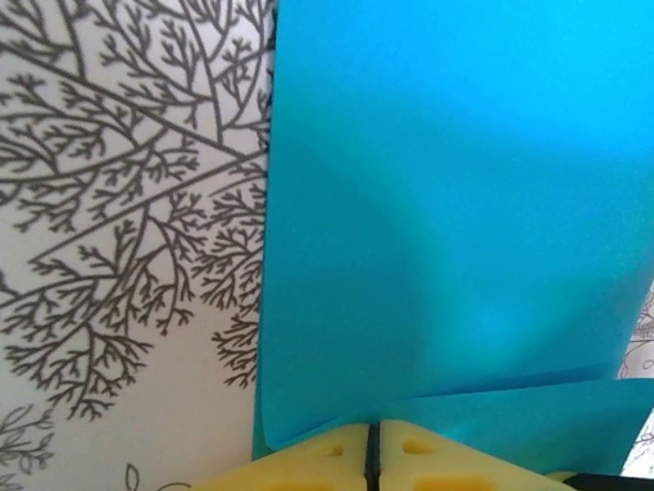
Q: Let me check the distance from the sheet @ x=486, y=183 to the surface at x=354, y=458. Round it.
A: 0.05 m
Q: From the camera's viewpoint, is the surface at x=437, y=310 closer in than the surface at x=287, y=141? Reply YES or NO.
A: NO
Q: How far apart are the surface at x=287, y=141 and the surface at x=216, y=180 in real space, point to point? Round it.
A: 0.01 m
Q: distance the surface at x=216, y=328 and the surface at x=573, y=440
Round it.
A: 0.09 m
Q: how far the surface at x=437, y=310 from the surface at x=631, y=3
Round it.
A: 0.06 m
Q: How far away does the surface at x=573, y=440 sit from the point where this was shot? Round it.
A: 0.11 m
